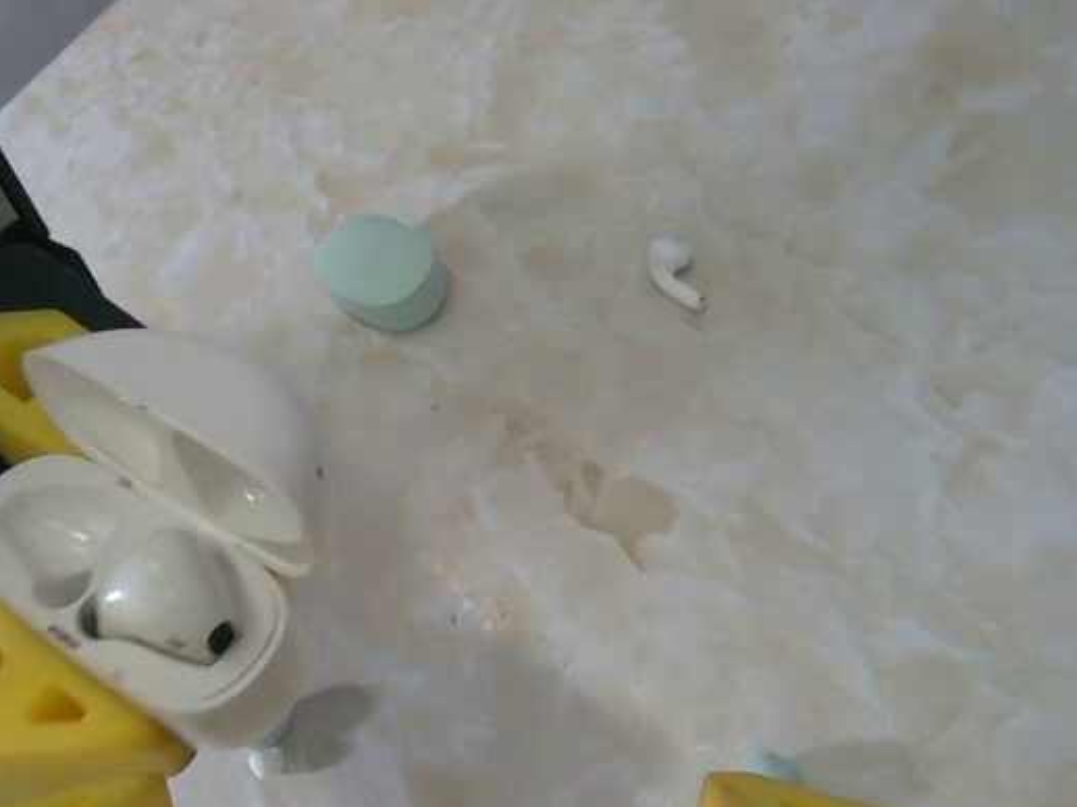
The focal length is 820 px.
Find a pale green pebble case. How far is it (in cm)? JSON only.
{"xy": [377, 263], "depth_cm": 33.6}
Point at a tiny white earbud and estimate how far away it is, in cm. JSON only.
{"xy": [668, 256], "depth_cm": 31.0}
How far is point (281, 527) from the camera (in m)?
0.093
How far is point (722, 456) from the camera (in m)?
0.279
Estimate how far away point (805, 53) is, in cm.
33.1
